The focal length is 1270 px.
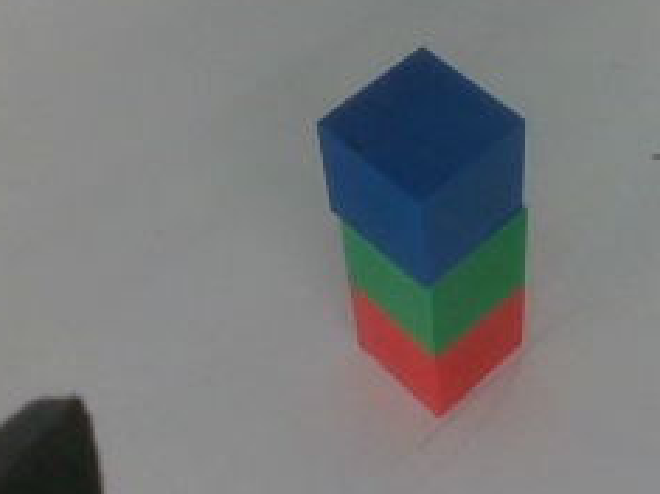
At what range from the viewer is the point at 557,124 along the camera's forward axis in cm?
63.4

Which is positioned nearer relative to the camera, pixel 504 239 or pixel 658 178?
pixel 504 239

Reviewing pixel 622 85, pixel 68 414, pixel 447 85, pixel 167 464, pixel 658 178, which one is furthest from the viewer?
pixel 622 85

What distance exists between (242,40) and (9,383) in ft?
0.74

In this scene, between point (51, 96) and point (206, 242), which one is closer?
point (206, 242)

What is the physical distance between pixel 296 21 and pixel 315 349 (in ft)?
0.71

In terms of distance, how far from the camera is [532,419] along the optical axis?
53.5 cm

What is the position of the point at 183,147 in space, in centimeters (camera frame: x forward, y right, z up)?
(64.8, -7.3, 5.0)

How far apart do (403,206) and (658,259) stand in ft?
0.65

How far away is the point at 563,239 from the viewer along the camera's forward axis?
0.59 metres

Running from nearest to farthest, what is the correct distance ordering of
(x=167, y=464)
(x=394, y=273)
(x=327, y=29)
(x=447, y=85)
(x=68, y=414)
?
(x=68, y=414) → (x=447, y=85) → (x=394, y=273) → (x=167, y=464) → (x=327, y=29)

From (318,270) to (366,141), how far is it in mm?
168

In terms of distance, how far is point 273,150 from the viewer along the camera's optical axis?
0.64 metres

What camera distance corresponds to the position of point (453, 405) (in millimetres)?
543

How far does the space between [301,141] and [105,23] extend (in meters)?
0.14

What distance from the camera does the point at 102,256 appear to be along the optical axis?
2.005 feet

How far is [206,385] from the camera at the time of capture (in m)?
0.56

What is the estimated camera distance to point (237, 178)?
63.2cm

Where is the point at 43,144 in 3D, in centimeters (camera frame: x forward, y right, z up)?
(65.8, -14.4, 5.2)

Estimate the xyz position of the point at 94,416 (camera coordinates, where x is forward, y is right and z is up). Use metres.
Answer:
(0.559, -0.099, -0.071)

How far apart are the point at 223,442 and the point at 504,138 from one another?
7.68 inches

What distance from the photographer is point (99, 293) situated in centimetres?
59.8

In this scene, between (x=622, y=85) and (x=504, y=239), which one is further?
(x=622, y=85)
